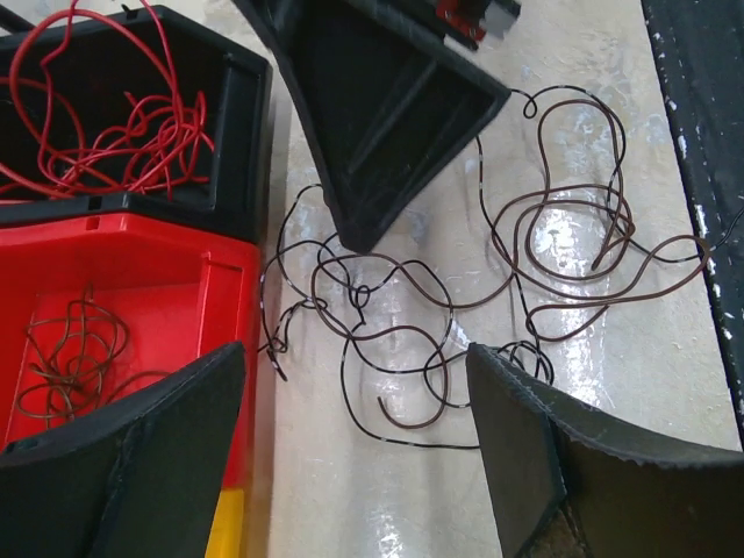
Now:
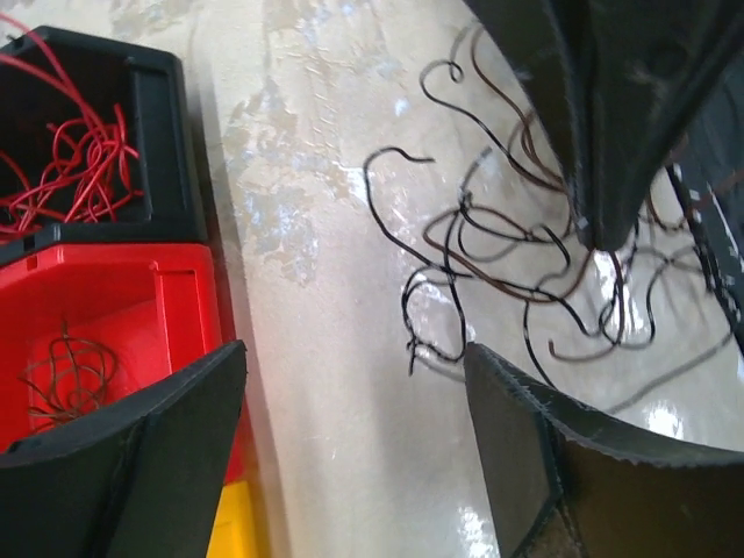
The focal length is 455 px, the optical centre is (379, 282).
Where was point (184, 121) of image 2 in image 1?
[263, 124]
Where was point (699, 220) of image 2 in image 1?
[728, 339]
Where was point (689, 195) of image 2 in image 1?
[723, 314]
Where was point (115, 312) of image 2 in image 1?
[139, 287]
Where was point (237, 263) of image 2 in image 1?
[277, 270]
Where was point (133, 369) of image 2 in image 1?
[141, 348]
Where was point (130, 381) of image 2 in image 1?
[136, 361]
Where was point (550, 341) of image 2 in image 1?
hidden
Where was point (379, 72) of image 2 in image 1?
hidden
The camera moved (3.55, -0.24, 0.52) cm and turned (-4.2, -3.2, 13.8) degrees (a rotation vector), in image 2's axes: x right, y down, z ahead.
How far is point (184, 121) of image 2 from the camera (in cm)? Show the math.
In image 1: (263, 124)
Lens distortion: small
Corrected for the turn = (263, 124) rotated by (4.2, 3.2, -13.8) degrees = (248, 119)
Shift in x = 248 - 184 = 64 px
Pixels from centre = 248 - 379 = -131 px
Depth = (focal length × move right - pixels from centre × move ahead) / shift = (455 × 3.55 - (-131) × 0.52) / 64 = (1615.25 - (-68.12)) / 64 = 1683.37 / 64 = 26.3 cm
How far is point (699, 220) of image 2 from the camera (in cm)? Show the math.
In image 1: (728, 339)
Lens distortion: small
Corrected for the turn = (728, 339) rotated by (4.2, 3.2, -13.8) degrees = (770, 216)
Shift in x = 770 - 699 = 71 px
Pixels from centre = 770 - 379 = 391 px
Depth = (focal length × move right - pixels from centre × move ahead) / shift = (455 × 3.55 - 391 × 0.52) / 71 = (1615.25 - 203.32) / 71 = 1411.93 / 71 = 19.9 cm
